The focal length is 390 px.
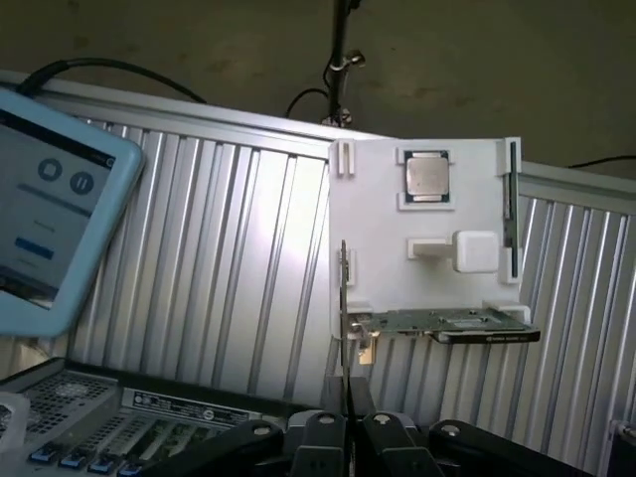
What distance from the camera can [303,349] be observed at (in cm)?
41.4

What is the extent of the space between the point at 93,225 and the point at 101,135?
8.9 cm

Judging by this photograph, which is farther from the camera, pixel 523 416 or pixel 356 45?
pixel 356 45

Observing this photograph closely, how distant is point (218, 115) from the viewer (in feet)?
1.370

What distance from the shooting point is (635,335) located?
412mm

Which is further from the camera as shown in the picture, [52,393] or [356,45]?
[356,45]

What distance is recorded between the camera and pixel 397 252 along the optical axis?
405mm

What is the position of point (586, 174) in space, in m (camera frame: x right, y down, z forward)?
(0.290, -0.074, 0.416)

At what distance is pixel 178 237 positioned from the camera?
413 mm

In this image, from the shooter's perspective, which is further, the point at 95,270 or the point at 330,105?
the point at 330,105

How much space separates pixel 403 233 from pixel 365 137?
0.109 m

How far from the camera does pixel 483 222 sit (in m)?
0.405

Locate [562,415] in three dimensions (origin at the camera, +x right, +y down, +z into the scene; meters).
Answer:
(0.262, 0.184, 0.412)

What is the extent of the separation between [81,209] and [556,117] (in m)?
1.418

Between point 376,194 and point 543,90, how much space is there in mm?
1209

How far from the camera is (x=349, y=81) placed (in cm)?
128.7

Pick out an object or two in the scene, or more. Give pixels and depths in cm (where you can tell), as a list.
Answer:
- tablet [50,220]: 38.6 cm
- white holder [378,229]: 40.5 cm
- processor chip [427,178]: 39.3 cm
- flat card [447,322]: 34.8 cm
- ram [343,288]

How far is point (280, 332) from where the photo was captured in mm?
414
